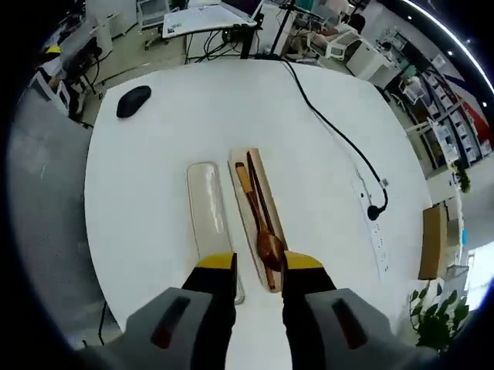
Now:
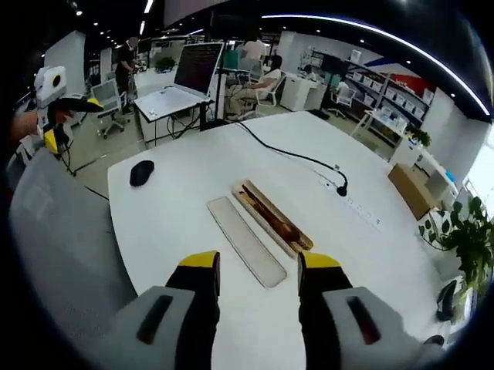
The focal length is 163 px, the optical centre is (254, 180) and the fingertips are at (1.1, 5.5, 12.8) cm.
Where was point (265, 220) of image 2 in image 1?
[251, 220]
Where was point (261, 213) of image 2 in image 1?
[251, 207]
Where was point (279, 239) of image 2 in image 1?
[256, 257]
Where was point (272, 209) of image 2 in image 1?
[269, 207]
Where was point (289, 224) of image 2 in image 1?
[279, 239]
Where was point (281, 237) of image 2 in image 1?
[260, 257]
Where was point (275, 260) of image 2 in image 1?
[239, 280]
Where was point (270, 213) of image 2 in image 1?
[263, 213]
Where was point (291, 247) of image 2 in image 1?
[265, 273]
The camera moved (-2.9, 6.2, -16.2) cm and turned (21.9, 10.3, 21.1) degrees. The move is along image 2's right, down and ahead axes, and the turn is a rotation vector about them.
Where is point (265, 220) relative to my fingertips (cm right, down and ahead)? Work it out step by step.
Match in image 1: (251, 220)
Lens distortion: small
With the camera's turn undone = (251, 220) rotated by (-21.9, -10.3, -21.1) degrees = (249, 301)
Parallax in y = 301 - 220 = 81 px
Pixels from centre = 301 - 180 = 121 px
Depth = (focal length * move down - pixels from centre * move ahead) / parallax = (163 * 6.2 - 121 * (-16.2)) / 81 = (1010.6 - (-1960.2)) / 81 = 2970.8 / 81 = 36.7 cm
Right of the camera ≈ 2.5 cm
Down from the camera ≈ 9.4 cm
From the fingertips = (right, down, depth) - fingertips = (2.5, 9.4, 36.7) - (1.1, 5.5, 12.8) = (1.4, 3.9, 23.9) cm
Would closing now pinch that exact spot? no
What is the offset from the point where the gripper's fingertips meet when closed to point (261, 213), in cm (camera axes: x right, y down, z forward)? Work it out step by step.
Match in image 1: (251, 207)
Lens distortion: small
With the camera's turn undone = (251, 207) rotated by (-21.9, -10.3, -21.1) degrees = (243, 284)
Parallax in y = 284 - 213 = 71 px
Pixels from centre = 284 - 180 = 104 px
Depth = (focal length * move down - pixels from centre * move ahead) / parallax = (163 * 6.2 - 104 * (-16.2)) / 71 = (1010.6 - (-1684.8)) / 71 = 2695.4 / 71 = 38.0 cm
Right of the camera = (x - centre x) * depth / focal length = (261 - 254) * 38.0 / 163 = 1.6 cm
Down from the camera = (y - centre y) * depth / focal length = (213 - 180) * 38.0 / 163 = 7.7 cm
From the fingertips = (right, down, depth) - fingertips = (1.6, 7.7, 38.0) - (1.1, 5.5, 12.8) = (0.5, 2.2, 25.2) cm
Would closing now pinch that exact spot? no
